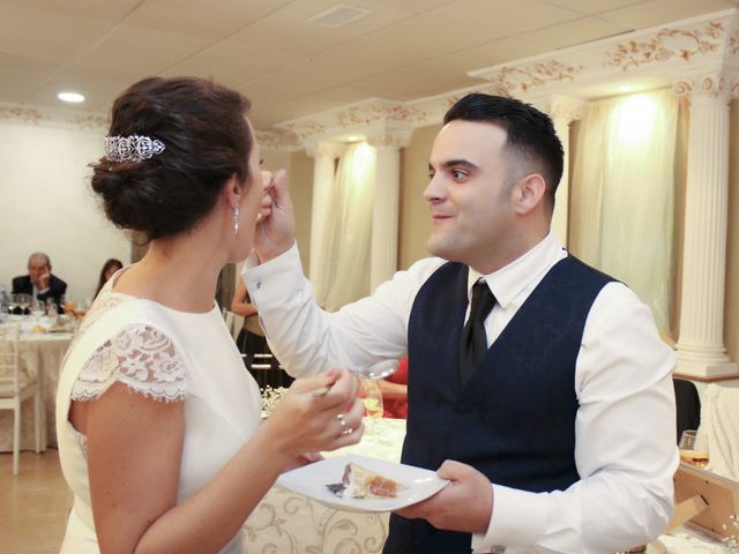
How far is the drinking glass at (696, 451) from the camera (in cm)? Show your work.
Edge pixels: (694, 430), (695, 466)
Real span ≈ 10.9 cm
Apparent span = √((695 − 694)² + (466 − 430)²) = 36 px
Focal length ≈ 760 px
Depth = focal length × real span ÷ apparent span = 760 × 10.9 ÷ 36 = 230.1 cm
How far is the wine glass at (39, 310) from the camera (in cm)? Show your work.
Edge pixels: (36, 297), (34, 320)
Real span ≈ 21.7 cm
Apparent span = √((36 − 34)² + (320 − 297)²) = 23 px
Depth = focal length × real span ÷ apparent span = 760 × 21.7 ÷ 23 = 717.0 cm
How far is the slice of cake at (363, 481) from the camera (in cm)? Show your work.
Edge pixels: (326, 485), (401, 487)
Real span ≈ 13.1 cm
Apparent span = √((401 − 326)² + (487 − 485)²) = 75 px
Depth = focal length × real span ÷ apparent span = 760 × 13.1 ÷ 75 = 132.7 cm
